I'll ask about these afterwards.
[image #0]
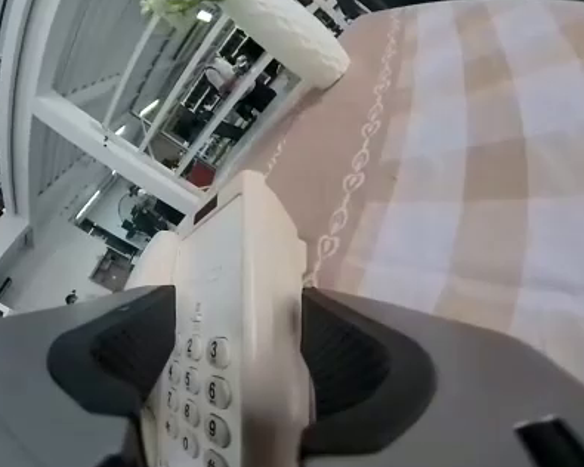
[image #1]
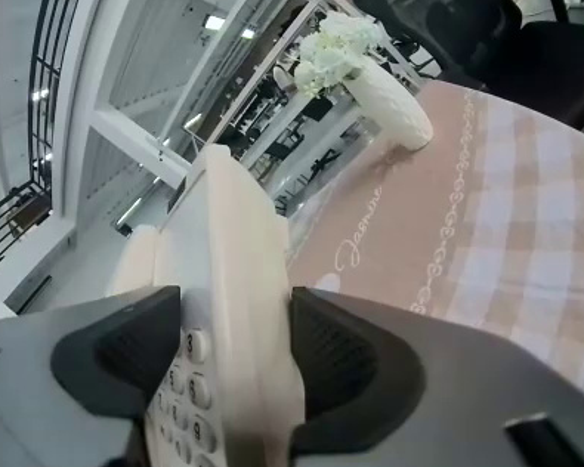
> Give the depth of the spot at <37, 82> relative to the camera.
1.18 metres
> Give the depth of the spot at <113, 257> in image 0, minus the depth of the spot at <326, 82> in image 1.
3.70 metres
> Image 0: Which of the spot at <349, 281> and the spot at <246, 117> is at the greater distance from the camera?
the spot at <246, 117>
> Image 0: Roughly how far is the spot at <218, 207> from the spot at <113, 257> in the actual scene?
5.41 metres
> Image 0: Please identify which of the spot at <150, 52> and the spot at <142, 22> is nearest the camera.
the spot at <150, 52>
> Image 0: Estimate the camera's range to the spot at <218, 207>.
0.14 metres
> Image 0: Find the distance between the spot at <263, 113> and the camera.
2.08 metres
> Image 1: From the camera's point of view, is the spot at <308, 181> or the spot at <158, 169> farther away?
the spot at <308, 181>
